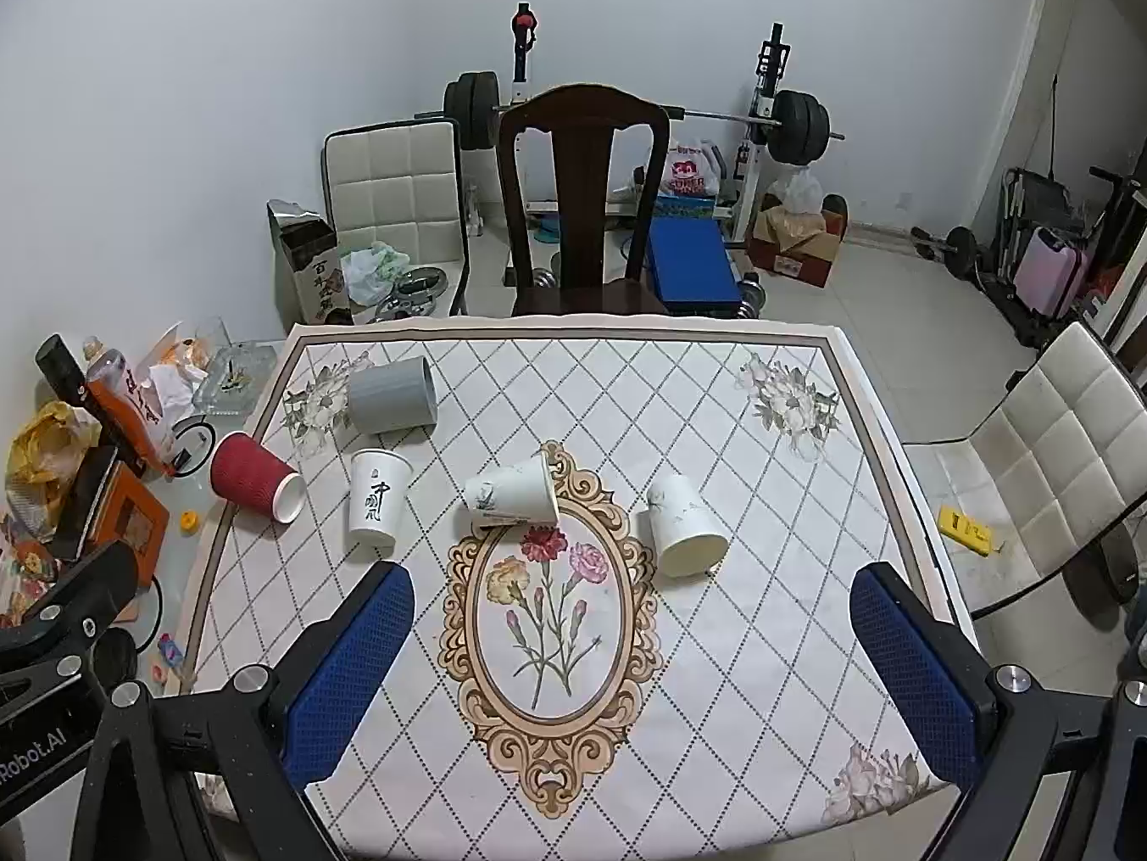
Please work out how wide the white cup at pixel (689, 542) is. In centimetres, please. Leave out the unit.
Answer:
6.2
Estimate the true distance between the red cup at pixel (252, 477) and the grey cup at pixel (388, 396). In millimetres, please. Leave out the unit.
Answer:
193
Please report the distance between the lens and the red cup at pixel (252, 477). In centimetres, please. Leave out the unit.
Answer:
47.2
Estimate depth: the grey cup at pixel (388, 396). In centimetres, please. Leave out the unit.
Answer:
56.5
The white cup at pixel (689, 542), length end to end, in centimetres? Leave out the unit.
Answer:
10.5
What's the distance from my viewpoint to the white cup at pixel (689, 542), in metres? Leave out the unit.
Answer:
0.484
